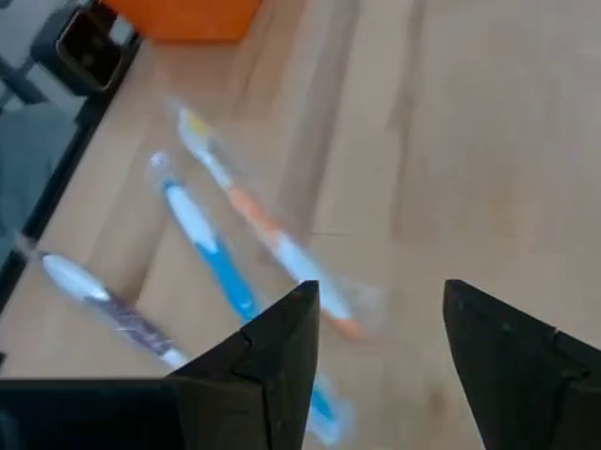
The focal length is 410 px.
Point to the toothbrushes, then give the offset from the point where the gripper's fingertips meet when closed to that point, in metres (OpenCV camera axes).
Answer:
[219, 269], offset (-0.065, 0.005, 0.119)

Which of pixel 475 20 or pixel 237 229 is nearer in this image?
pixel 237 229

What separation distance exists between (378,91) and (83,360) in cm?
23.4

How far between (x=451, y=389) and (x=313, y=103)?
19.1 cm

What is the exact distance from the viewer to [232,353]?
0.066m

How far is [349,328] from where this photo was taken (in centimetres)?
19.4

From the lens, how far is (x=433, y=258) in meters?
0.197

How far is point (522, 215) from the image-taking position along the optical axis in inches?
7.61

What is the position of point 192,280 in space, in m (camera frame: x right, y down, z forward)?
(-0.060, 0.031, 0.233)

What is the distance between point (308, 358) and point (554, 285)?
145mm

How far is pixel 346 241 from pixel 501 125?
4.41 inches

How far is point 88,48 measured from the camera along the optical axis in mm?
305

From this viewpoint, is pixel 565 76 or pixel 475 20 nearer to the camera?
pixel 565 76

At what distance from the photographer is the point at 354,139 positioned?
0.245 m

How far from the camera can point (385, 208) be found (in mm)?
218

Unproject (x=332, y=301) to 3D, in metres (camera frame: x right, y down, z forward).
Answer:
(0.017, 0.039, 0.203)

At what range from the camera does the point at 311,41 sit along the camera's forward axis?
0.298 m

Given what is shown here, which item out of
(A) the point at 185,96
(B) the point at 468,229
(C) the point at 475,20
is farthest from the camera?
(A) the point at 185,96
